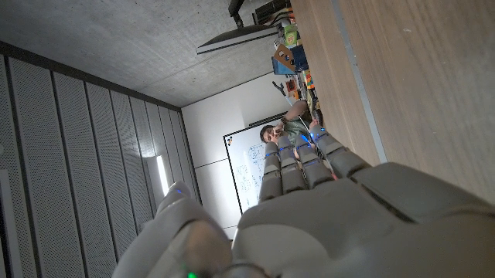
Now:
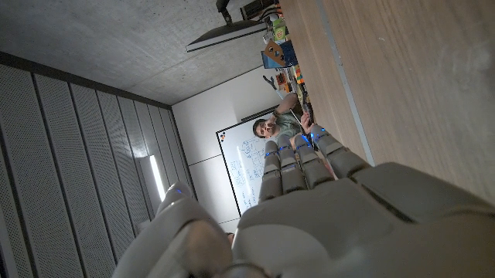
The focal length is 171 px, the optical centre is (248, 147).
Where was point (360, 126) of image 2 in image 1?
[376, 132]
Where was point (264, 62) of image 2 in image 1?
[275, 68]
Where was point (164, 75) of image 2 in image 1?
[175, 78]
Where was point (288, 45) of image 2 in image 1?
[299, 50]
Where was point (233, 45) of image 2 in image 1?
[244, 51]
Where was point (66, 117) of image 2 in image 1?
[79, 115]
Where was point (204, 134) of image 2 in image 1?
[211, 137]
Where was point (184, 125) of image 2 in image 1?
[192, 128]
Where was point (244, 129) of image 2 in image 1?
[252, 134]
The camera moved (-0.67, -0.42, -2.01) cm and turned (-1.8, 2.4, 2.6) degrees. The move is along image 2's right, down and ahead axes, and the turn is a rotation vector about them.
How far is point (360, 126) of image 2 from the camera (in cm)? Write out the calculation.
Match in image 1: (376, 132)
Lens distortion: small
With the camera's turn undone = (376, 132) rotated by (1.8, -2.4, -2.6) degrees = (365, 122)
Disparity in x = 365 − 360 = 5 px, too small to triangulate
Estimated depth ≈ 26.7 cm
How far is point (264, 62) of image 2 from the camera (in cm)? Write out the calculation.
Match in image 1: (275, 68)
Lens distortion: small, but non-square pixels can throw off triangulation
Estimated depth ≈ 162.8 cm
